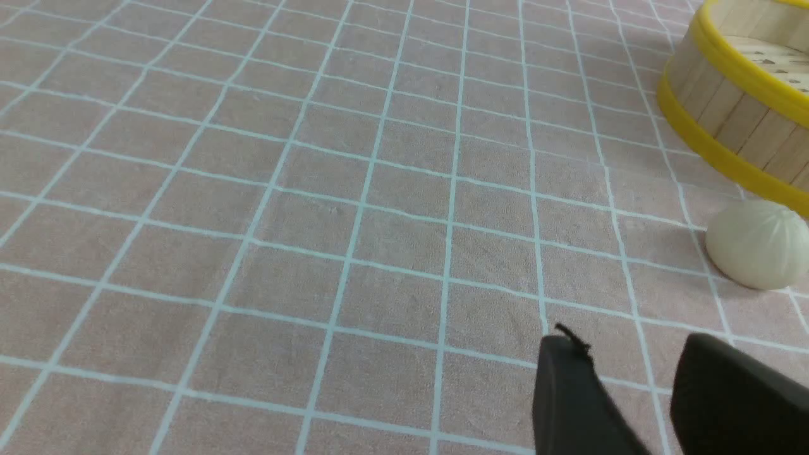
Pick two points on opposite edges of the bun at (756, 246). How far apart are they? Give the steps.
Physical span ≈ 4.8 cm
Edges: (756, 199), (756, 288)
Apparent span = 288 - 199 = 89 px
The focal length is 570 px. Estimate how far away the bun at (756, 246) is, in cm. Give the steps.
Depth = focal length * physical span / apparent span = 570 * 4.8 / 89 = 30.7 cm
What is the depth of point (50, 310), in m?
0.22
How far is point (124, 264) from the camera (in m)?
0.24
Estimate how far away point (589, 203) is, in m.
0.34
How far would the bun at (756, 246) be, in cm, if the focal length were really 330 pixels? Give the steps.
Depth = focal length * physical span / apparent span = 330 * 4.8 / 89 = 17.8 cm
